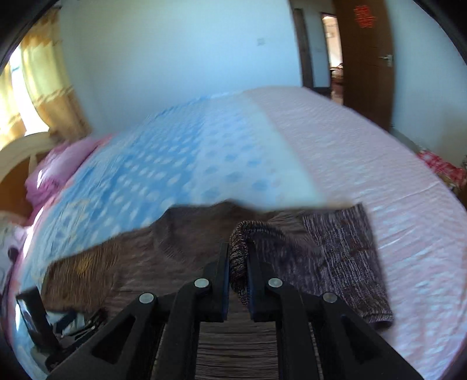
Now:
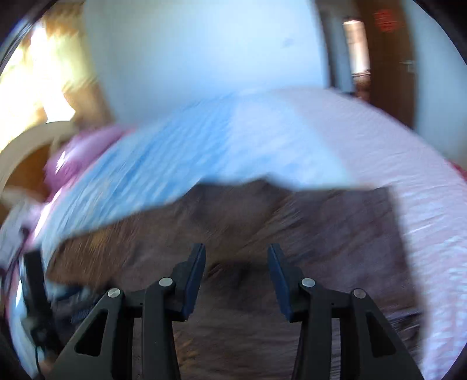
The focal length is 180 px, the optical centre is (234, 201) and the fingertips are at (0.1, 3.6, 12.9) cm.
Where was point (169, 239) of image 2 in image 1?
[148, 264]
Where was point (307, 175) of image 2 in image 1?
[274, 194]
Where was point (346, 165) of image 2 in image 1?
[314, 179]
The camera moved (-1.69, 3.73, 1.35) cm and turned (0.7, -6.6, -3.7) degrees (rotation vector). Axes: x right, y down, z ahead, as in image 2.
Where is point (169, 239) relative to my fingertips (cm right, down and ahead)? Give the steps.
Same point in image 1: (148, 264)
Lens distortion: too large to triangulate
Depth by eye ≈ 22.4 cm
Right of the camera ≈ -8.7 cm
Down from the camera ≈ 5.1 cm
From the fingertips = (right, down, depth) − fingertips = (-8.7, 5.1, 22.4) − (0.1, 3.6, 12.9) = (-8.8, 1.5, 9.5) cm
Would the fingertips close on that exact spot? no
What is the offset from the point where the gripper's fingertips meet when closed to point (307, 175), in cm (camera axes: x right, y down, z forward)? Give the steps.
Same point in image 1: (274, 194)
Lens distortion: too large to triangulate
Depth by eye ≈ 26.5 cm
Right of the camera ≈ 11.5 cm
Down from the camera ≈ -4.1 cm
From the fingertips = (right, down, depth) − fingertips = (11.5, -4.1, 26.5) − (0.1, 3.6, 12.9) = (11.4, -7.7, 13.6) cm
Would the fingertips close on that exact spot? no
